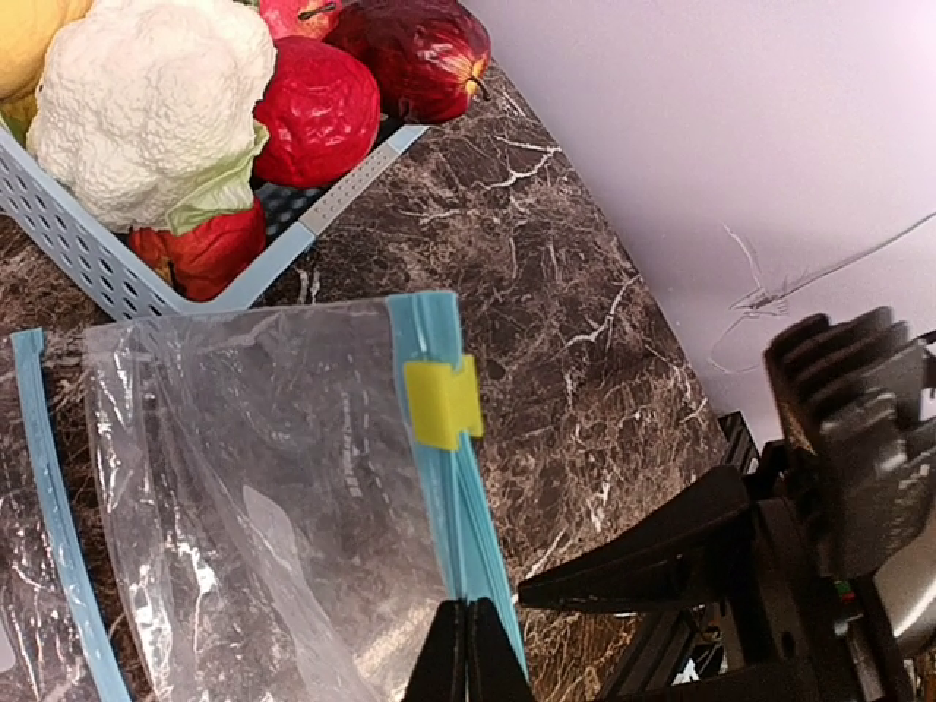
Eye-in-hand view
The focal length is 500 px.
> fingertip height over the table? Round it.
16 cm
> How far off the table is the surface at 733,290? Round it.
7 cm
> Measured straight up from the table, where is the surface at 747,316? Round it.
7 cm
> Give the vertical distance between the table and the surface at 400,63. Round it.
12 cm
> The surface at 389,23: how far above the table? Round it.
13 cm
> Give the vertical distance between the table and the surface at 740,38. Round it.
25 cm
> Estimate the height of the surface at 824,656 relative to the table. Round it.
21 cm
